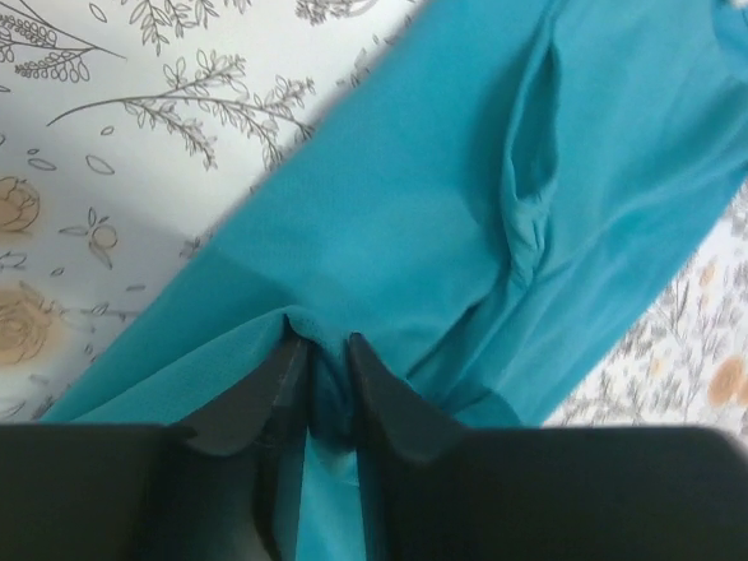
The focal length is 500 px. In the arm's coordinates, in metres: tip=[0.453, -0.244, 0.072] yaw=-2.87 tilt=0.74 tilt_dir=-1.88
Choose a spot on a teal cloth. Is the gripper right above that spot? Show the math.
Teal cloth: pixel (488, 211)
Spot straight below the gripper: (277, 303)
Offset right in the image ≈ 0.095 m
Offset up in the image ≈ 0.029 m
Image right, in the arm's axes = (cos(yaw), sin(yaw)) = (cos(-2.87), sin(-2.87)) = (-0.963, -0.268)
Image up, in the arm's axes = (-sin(yaw), cos(yaw)) = (0.268, -0.963)
Move = offset right × image right + offset up × image up = 0.095 × (-0.963, -0.268) + 0.029 × (0.268, -0.963) = (-0.084, -0.053) m
Goal = tip + move = (0.453, -0.244) + (-0.084, -0.053) = (0.369, -0.297) m
Length of the move = √((-0.084)² + (-0.053)²) = 0.099 m
Lined up (within 0.02 m)? 0.099 ≥ 0.02, so no
